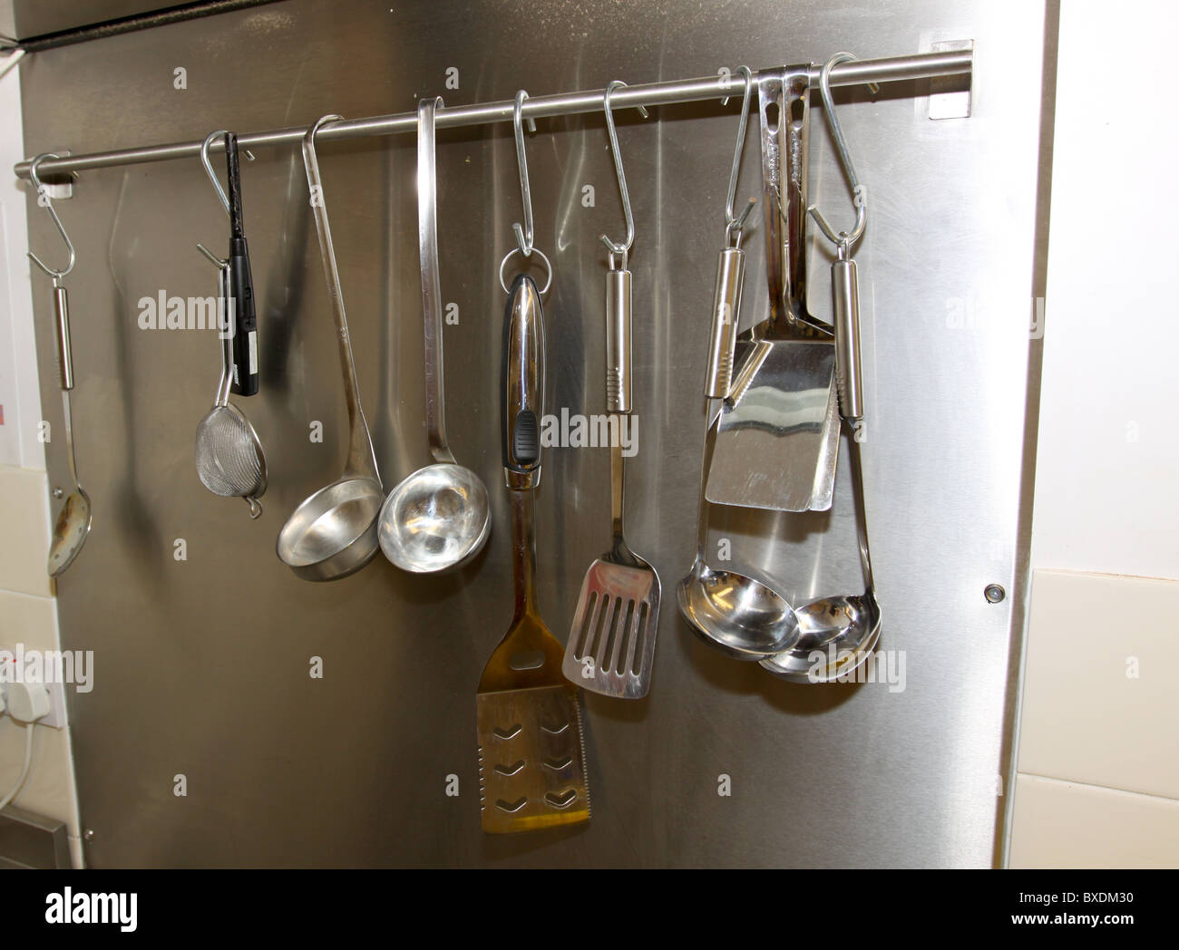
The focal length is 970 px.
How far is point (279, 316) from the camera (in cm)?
76.9
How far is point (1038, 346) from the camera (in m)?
0.600
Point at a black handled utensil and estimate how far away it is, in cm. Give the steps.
Pixel: (239, 281)
Opposite edges: (230, 132), (248, 393)
Size in the image = √((248 - 230)² + (393 - 132)²) = 262 px
Actual size ≈ 19.2 cm
Distance from the camera = focal length × actual size / size in the image = 970 × 19.2 / 262 = 71.1 cm
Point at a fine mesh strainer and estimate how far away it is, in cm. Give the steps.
Pixel: (228, 431)
Opposite edges: (222, 266), (250, 517)
Size in the image = √((250 - 222)² + (517 - 266)²) = 253 px
Actual size ≈ 19.5 cm
Distance from the camera = focal length × actual size / size in the image = 970 × 19.5 / 253 = 74.8 cm
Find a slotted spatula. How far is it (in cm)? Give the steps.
Pixel: (529, 647)
Opposite edges: (523, 275), (533, 827)
Size in the image = √((533 - 523)² + (827 - 275)²) = 552 px
Actual size ≈ 39.8 cm
Distance from the camera = focal length × actual size / size in the image = 970 × 39.8 / 552 = 69.9 cm
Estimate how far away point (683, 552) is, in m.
0.688
